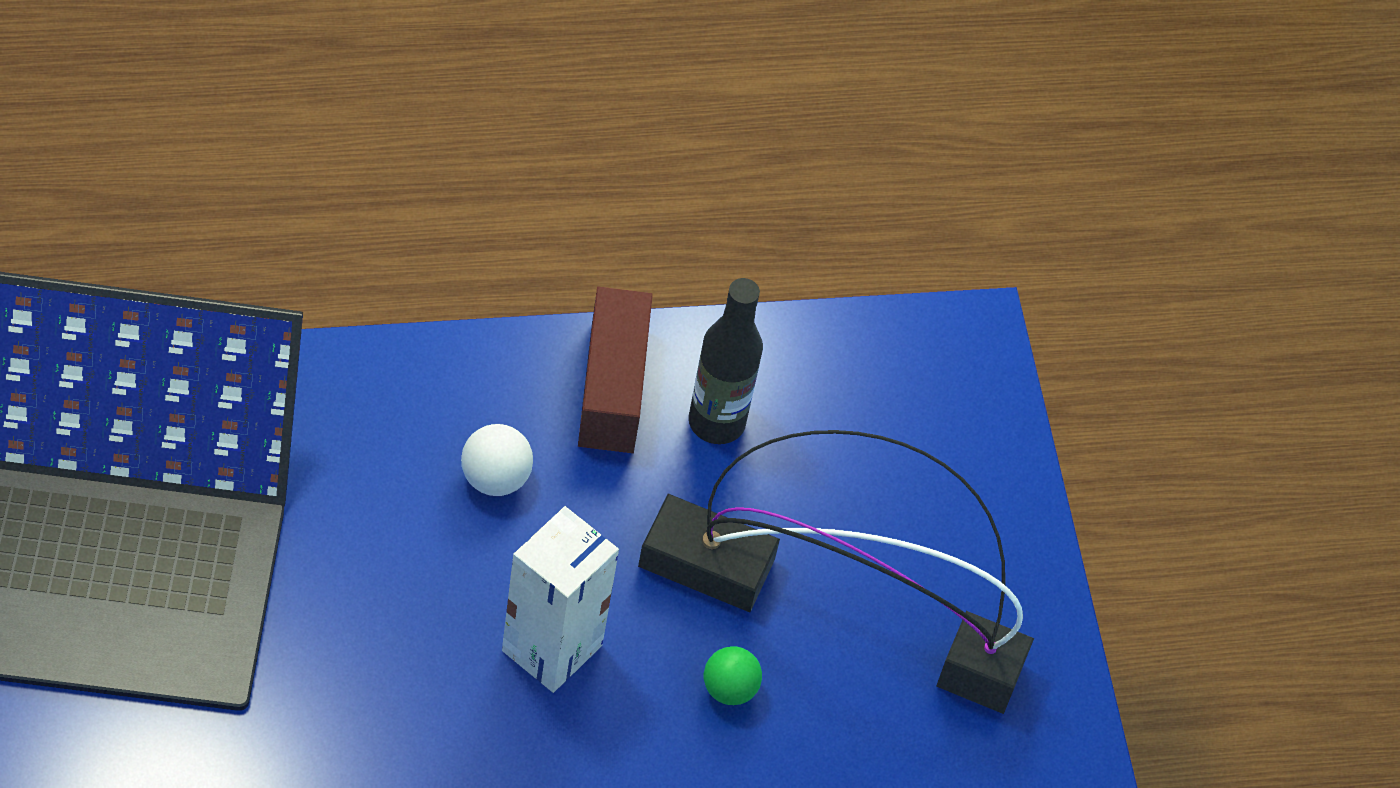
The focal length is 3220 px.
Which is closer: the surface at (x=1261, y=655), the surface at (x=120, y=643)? The surface at (x=120, y=643).
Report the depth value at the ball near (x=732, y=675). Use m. I'd estimate 3.09 m.
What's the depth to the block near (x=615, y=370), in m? That's 3.24 m.
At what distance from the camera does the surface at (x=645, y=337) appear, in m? 3.27 m from the camera.
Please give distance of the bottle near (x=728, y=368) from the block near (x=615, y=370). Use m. It's about 0.13 m.
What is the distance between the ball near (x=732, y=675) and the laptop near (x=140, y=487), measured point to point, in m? approx 0.62 m
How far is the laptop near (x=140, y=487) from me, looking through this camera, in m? I'd estimate 3.18 m.
